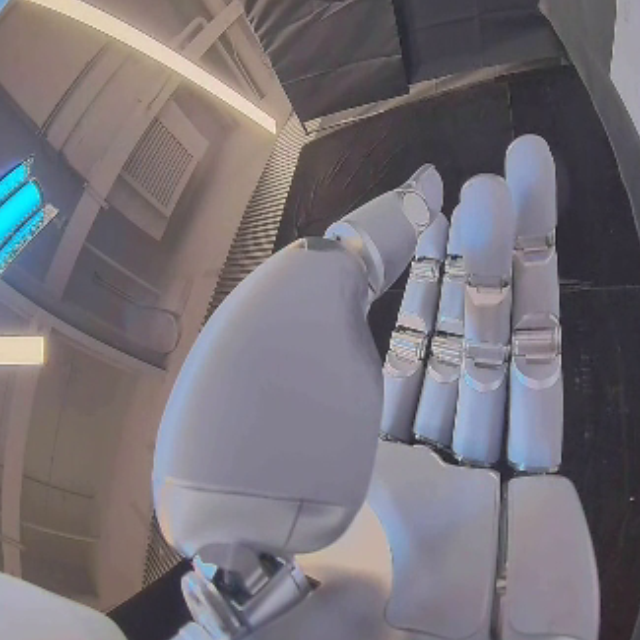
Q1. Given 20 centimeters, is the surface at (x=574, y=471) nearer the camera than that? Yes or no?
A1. No.

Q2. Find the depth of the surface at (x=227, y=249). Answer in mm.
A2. Approx. 1406 millimeters.

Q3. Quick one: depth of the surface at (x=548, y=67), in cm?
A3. Approx. 59.5 centimeters.

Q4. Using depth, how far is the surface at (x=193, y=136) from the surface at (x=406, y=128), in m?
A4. Approx. 1.594 meters.

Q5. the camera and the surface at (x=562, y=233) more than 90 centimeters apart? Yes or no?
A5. No.

